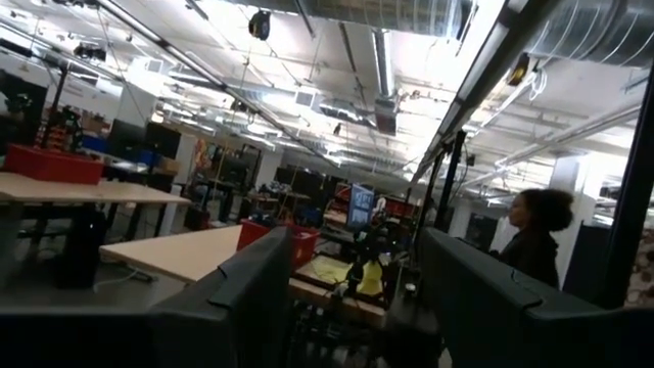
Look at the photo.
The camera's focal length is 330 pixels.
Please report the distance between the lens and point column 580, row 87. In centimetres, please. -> 342.3cm
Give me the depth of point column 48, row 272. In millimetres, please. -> 2981mm
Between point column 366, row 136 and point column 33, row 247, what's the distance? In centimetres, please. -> 451.5cm
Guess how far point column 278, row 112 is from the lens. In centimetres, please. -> 578.9cm
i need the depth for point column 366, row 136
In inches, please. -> 221.1in
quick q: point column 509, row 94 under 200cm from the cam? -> no
